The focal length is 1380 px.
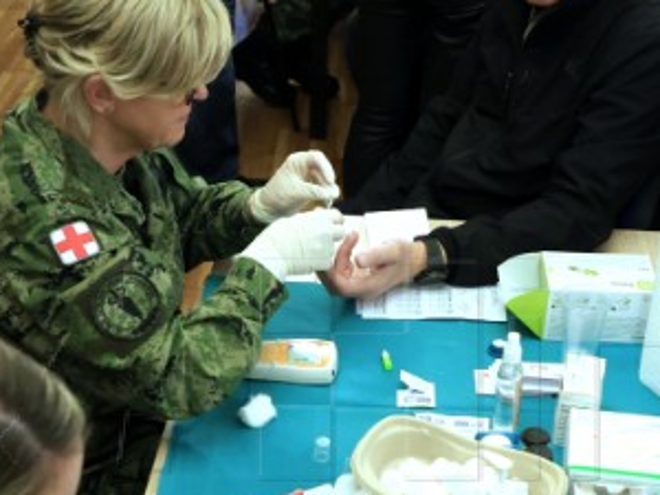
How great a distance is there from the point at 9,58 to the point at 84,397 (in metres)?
3.60

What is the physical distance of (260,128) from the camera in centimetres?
513

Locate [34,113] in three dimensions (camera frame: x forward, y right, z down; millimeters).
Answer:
(2078, -433, -194)

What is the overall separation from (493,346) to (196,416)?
514 mm

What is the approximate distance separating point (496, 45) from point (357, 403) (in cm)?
110

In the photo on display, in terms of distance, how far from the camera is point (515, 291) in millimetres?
2402

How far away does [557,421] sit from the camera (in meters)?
2.04

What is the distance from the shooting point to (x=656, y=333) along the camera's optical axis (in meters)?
2.18

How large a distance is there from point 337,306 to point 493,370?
13.2 inches

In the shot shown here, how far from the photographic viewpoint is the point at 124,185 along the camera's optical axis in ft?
7.43

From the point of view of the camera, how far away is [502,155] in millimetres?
2874

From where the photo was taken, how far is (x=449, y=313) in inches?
93.2

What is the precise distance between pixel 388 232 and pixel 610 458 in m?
0.70

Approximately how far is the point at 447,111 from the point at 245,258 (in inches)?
39.9

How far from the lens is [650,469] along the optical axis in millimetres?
1877

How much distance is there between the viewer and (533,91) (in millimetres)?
2833

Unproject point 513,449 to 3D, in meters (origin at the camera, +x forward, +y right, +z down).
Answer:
(1.95, 0.26, 0.29)

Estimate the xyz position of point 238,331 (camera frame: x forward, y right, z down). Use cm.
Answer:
(208, -14, 13)
